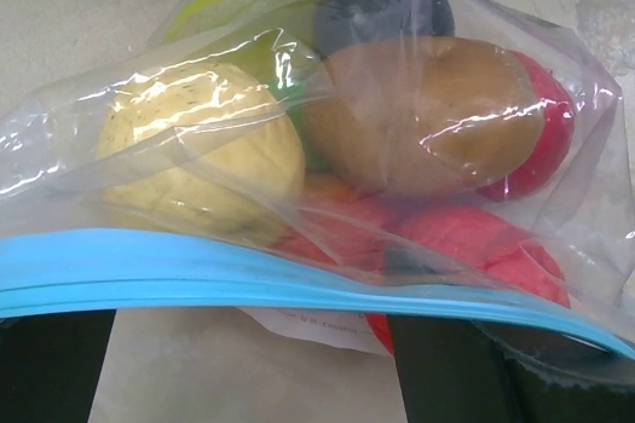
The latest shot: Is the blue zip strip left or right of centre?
Left.
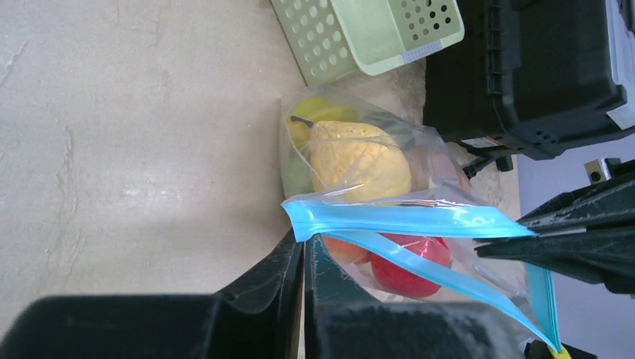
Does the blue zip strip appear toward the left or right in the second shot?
Right.
